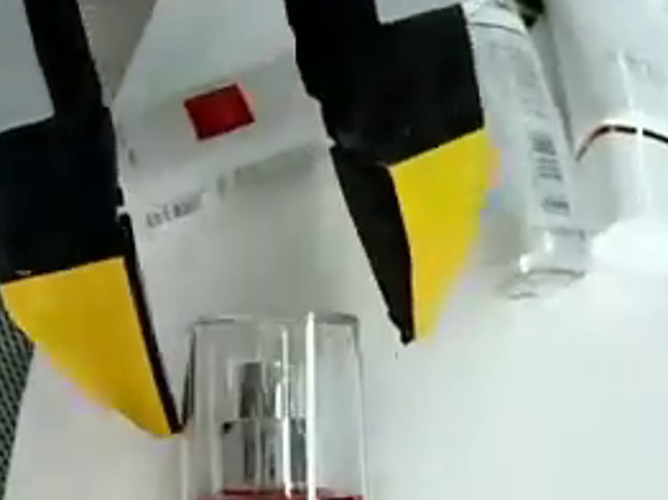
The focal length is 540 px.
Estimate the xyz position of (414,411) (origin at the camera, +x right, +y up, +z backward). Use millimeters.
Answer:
(22, -43, -139)

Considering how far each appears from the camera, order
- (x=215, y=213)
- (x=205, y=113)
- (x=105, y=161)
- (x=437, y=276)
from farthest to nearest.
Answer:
(x=215, y=213) → (x=205, y=113) → (x=437, y=276) → (x=105, y=161)

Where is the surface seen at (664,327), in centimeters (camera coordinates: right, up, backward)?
(11.2, -2.3, -15.6)

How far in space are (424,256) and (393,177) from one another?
0.018 metres

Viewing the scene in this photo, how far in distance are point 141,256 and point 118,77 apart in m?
0.072

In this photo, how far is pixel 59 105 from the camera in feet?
0.209

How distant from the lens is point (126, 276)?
0.078 m

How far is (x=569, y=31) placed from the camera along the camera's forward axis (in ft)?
0.590

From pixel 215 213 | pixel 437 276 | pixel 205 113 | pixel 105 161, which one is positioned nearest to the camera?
pixel 105 161

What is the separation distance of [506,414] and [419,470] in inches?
1.16

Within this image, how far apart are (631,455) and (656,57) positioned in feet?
0.465

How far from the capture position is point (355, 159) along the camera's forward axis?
0.093 m

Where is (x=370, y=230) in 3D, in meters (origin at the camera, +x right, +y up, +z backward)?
(0.007, 0.004, -0.104)

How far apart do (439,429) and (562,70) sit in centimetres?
13.4

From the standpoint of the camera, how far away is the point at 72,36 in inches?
2.48

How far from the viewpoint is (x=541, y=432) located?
140mm

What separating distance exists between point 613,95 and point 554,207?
0.187 ft

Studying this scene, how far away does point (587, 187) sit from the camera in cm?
15.3

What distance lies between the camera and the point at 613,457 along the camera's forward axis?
138 millimetres

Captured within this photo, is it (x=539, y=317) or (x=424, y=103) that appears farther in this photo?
(x=539, y=317)

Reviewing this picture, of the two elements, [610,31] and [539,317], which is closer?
[539,317]

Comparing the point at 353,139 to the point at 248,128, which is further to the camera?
the point at 248,128

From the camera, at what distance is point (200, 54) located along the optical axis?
0.593 ft
